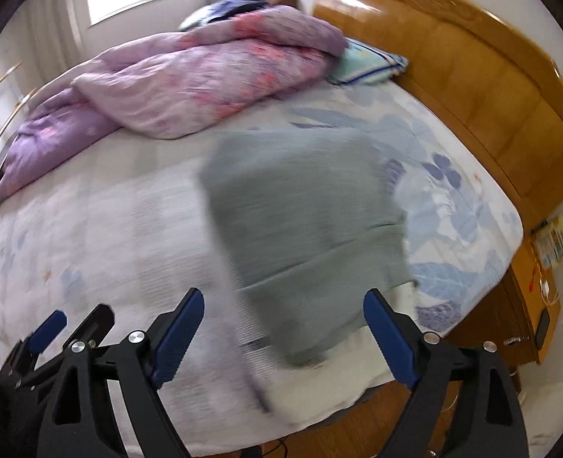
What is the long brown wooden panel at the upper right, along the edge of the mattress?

A headboard

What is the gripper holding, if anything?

The gripper doesn't appear to be holding anything.

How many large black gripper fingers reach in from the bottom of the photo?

Two

how far away is the spot at (376, 256) from the camera in this shot
Use inches. No need to be exact. Don't use digits.

Eight inches

What is the depth value of the folded grey hoodie located at (304, 218)? Use inches. No need to be exact. Don't use digits.

Seven inches

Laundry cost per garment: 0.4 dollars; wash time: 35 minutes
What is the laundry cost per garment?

0.4 dollars

Depth difference? the spot at (372, 106) vs. the spot at (332, 138). Use inches. No need to be exact. Don't use digits.

Eighteen inches

